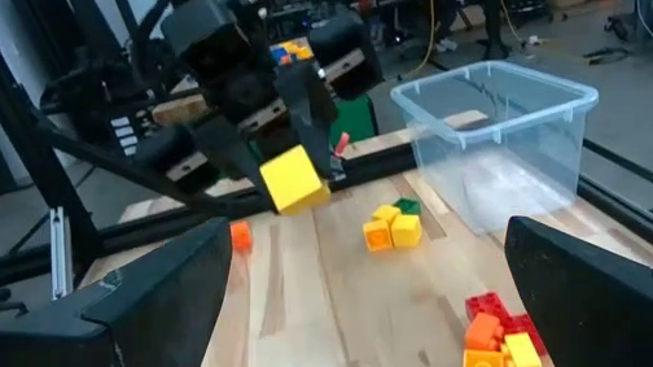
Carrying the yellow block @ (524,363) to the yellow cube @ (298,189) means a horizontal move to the left in the frame.
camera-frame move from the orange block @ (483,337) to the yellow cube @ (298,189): 0.148 m to the left, 0.133 m up and 0.113 m back
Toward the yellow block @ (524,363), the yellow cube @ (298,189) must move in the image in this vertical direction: down.
